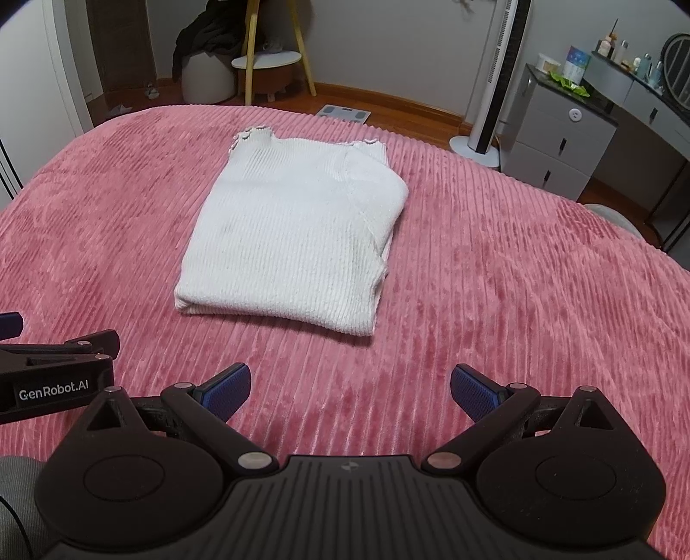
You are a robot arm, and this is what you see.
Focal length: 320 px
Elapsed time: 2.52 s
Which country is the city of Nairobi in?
Kenya
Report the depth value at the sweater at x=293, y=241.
About 28.3 cm.
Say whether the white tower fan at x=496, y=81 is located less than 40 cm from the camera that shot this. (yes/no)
No.
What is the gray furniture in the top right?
It's a dressing table with drawers.
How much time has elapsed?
2.52 s
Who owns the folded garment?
Can't tell from the photo.
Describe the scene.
A folded white knit garment lies on a ribbed pink bedspread, with black gripper jaws in the foreground. Behind the bed are a gray vanity with toiletries, a tall slim appliance and a small table with yellowish legs on a wooden floor.
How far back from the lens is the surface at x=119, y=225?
About 34.2 cm.
